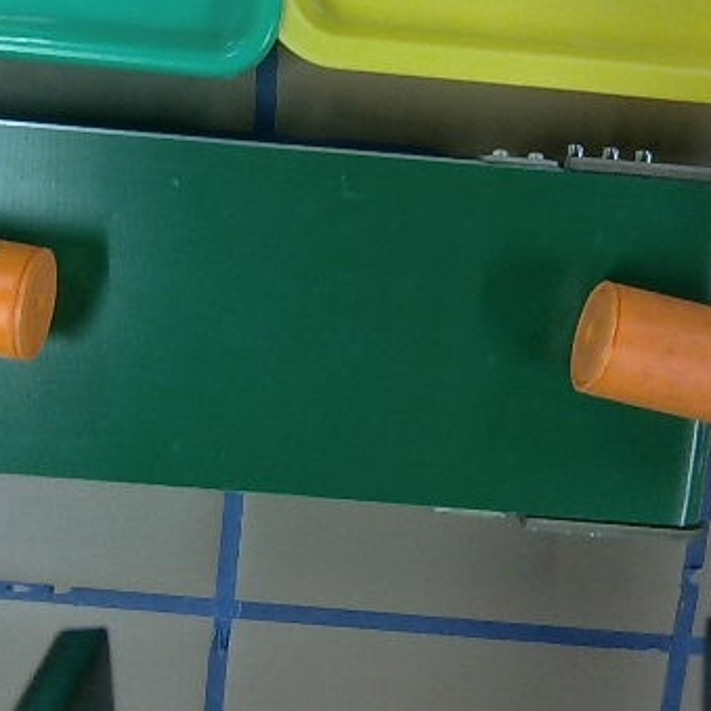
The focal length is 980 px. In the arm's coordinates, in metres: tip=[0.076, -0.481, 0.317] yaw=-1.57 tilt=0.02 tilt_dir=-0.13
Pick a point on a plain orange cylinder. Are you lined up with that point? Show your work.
Plain orange cylinder: pixel (653, 351)
Where the gripper would land: (357, 377)
Error right in the picture ≈ 0.116 m
Error up in the picture ≈ 0.012 m
Picture right, in the arm's axes = (cos(yaw), sin(yaw)) = (cos(-1.57), sin(-1.57)) = (0.001, -1.000)
Picture up, in the arm's axes = (-sin(yaw), cos(yaw)) = (1.000, 0.001)
Move = error right × picture right + error up × picture up = 0.116 × (0.001, -1.000) + 0.012 × (1.000, 0.001) = (0.012, -0.116) m
New position = tip + move = (0.076, -0.481) + (0.012, -0.116) = (0.088, -0.597) m
Length of the move = √(0.012² + (-0.116)²) = 0.117 m
Lined up (within 0.02 m)? 0.117 ≥ 0.02, so no
